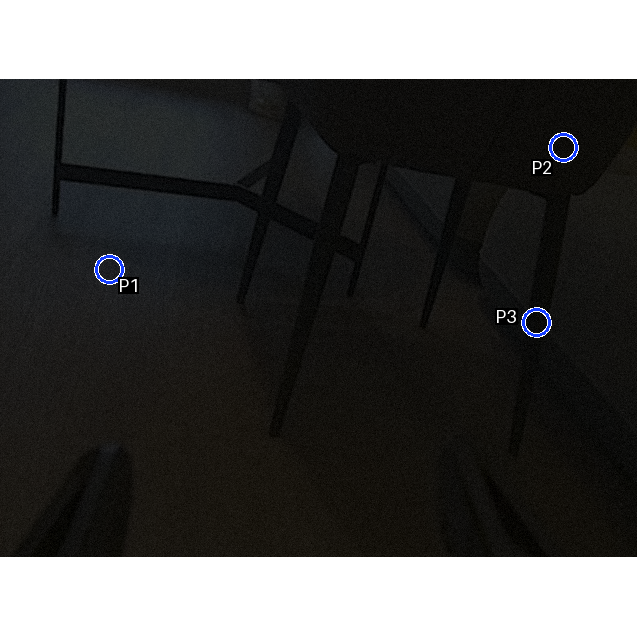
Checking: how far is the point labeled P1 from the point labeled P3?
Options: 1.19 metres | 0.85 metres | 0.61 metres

0.85 metres

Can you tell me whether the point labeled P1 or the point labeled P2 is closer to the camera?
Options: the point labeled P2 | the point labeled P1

the point labeled P2

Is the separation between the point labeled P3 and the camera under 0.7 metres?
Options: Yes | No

No

